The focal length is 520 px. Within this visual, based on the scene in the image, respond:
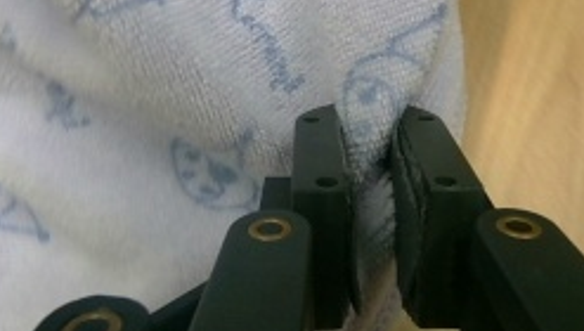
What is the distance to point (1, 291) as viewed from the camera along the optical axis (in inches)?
4.23

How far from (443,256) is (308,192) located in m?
0.02

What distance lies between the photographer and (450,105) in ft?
0.35

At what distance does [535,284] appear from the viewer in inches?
2.35

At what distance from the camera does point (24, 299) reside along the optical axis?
0.350 ft

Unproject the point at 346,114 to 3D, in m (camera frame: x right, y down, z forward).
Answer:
(0.011, -0.010, 0.102)

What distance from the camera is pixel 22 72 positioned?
11.7 cm

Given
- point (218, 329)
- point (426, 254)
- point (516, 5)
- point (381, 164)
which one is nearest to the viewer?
point (218, 329)

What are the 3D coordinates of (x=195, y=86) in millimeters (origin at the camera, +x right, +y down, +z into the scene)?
(-19, -16, 105)

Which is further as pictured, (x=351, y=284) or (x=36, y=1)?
(x=36, y=1)

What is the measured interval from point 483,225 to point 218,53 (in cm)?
6.3

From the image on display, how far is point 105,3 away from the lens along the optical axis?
0.347 ft

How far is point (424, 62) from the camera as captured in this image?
0.337ft

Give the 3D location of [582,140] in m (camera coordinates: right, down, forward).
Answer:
(0.067, -0.006, 0.112)

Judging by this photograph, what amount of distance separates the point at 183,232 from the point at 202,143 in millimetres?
19

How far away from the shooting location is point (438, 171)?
0.08 meters

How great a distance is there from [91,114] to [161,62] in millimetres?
21

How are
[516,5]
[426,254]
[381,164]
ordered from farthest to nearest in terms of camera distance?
[516,5], [381,164], [426,254]

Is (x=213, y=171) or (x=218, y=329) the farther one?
(x=213, y=171)

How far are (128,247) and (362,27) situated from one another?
0.212 feet

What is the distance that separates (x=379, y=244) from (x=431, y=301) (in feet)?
0.06

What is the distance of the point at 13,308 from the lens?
0.11 m

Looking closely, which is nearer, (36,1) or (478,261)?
(478,261)
